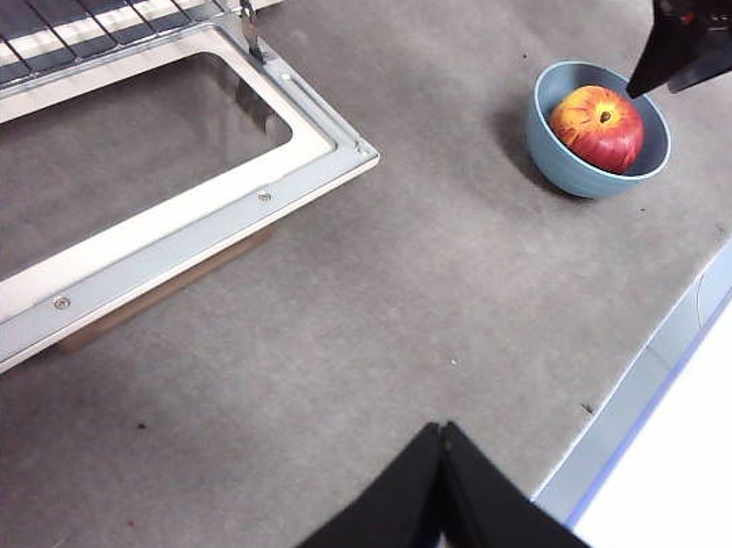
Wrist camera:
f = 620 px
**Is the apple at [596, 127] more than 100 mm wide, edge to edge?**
no

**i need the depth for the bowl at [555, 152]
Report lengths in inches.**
18.1 in

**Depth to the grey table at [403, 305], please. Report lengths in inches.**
16.2 in

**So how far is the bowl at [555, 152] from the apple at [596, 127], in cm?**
3.9 cm

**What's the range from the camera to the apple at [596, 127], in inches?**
18.4 in

